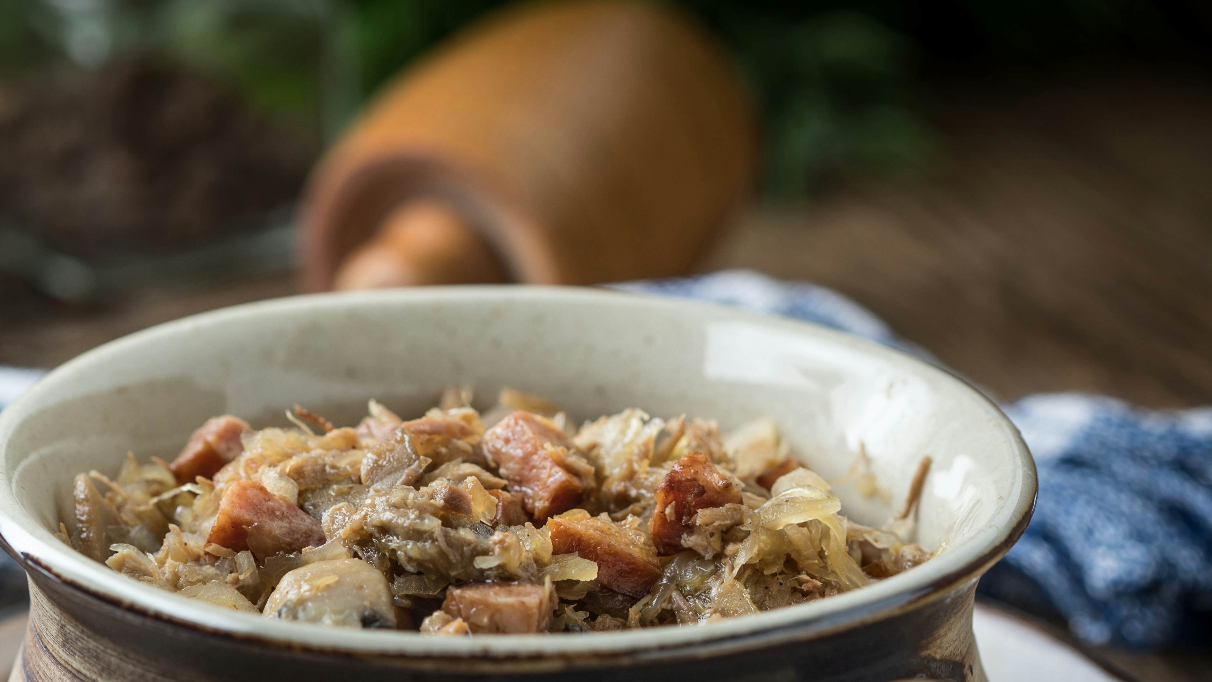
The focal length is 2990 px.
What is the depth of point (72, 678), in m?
0.375
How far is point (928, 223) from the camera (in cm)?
79.5
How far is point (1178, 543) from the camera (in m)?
0.521
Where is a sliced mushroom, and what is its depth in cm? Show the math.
Location: (335, 595)
Edges: (268, 598), (393, 595)
Size in pixels = sqrt((393 - 268)**2 + (598 - 595)**2) = 125 px
Physical size ~ 1.6 cm
Depth = focal length * physical size / size in pixels = 2990 * 1.6 / 125 = 38.3 cm
